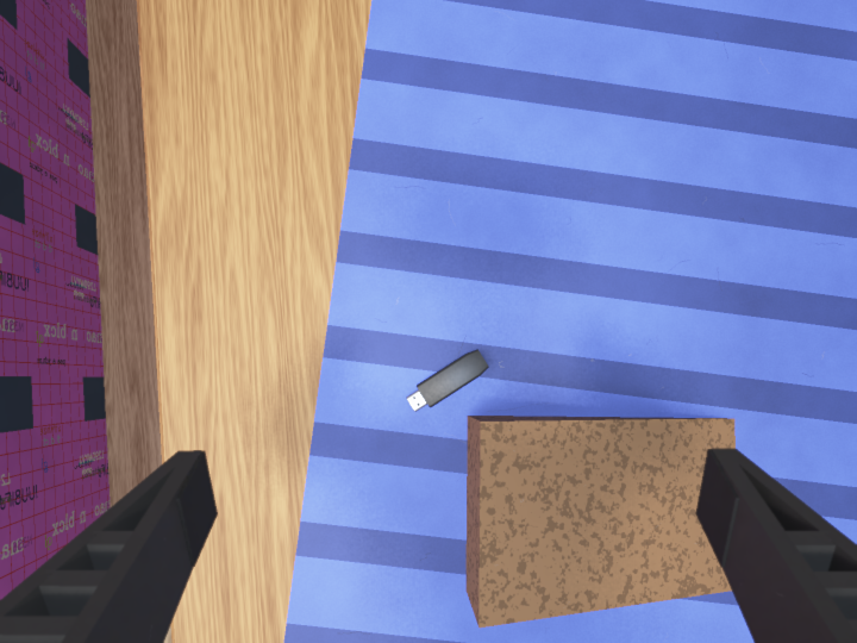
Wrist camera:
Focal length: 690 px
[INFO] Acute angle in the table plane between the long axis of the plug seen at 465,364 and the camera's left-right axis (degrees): 33
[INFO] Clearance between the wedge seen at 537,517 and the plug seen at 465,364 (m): 0.013
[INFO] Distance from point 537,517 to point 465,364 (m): 0.076
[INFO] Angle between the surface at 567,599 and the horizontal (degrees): 21
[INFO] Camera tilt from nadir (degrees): 6
